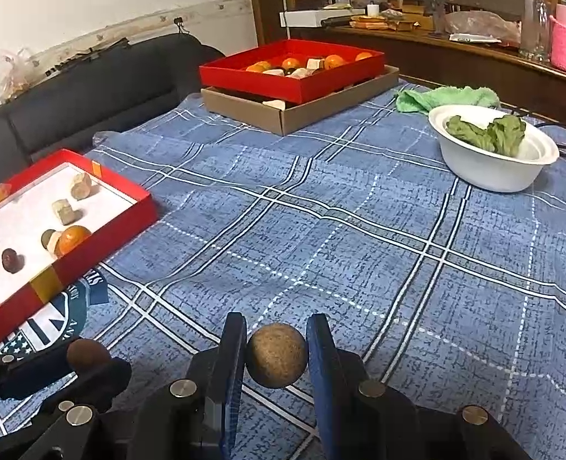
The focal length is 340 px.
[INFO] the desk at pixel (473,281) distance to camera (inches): 8
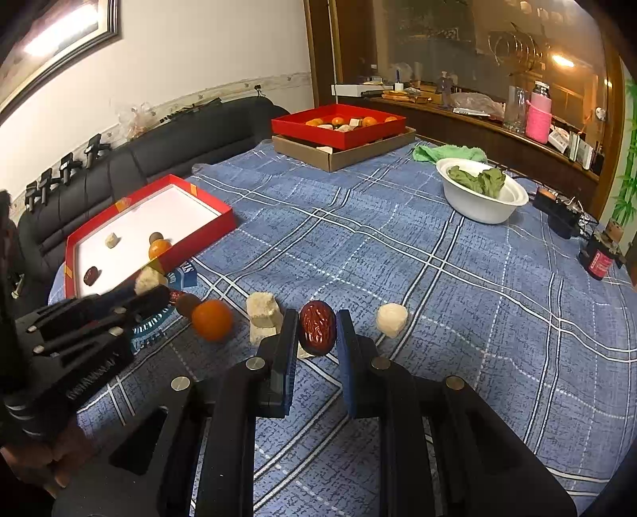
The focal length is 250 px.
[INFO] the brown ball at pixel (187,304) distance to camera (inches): 8
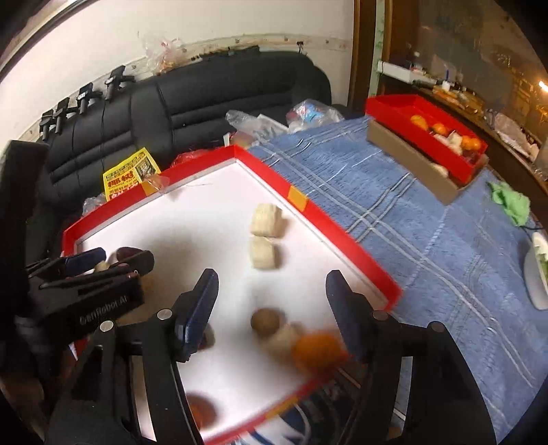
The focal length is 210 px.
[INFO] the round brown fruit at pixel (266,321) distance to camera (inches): 5
